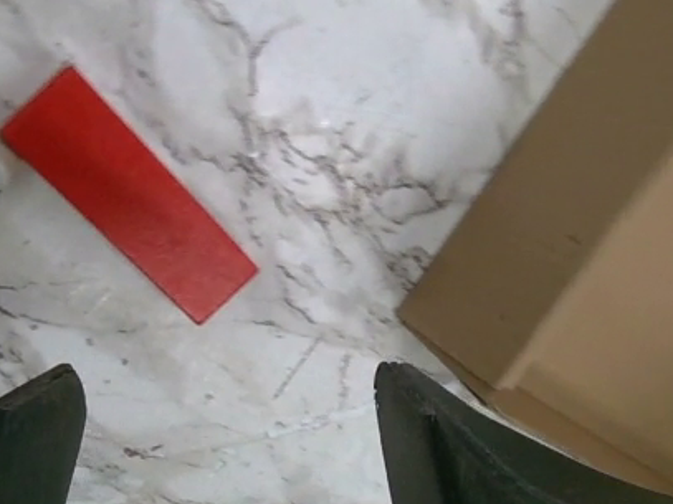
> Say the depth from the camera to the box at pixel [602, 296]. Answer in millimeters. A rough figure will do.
About 296mm.
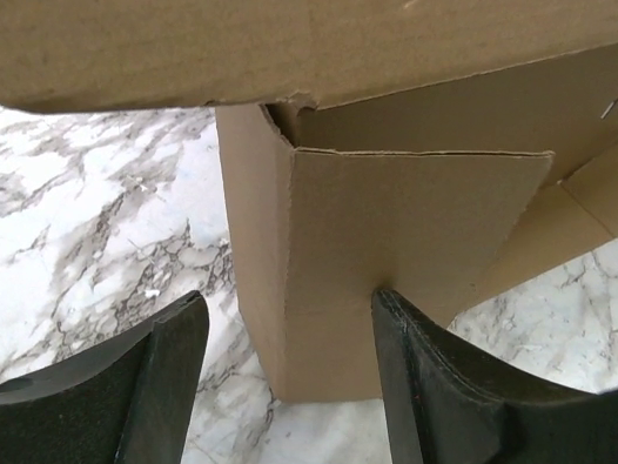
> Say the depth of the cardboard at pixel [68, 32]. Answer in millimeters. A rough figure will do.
About 51mm.
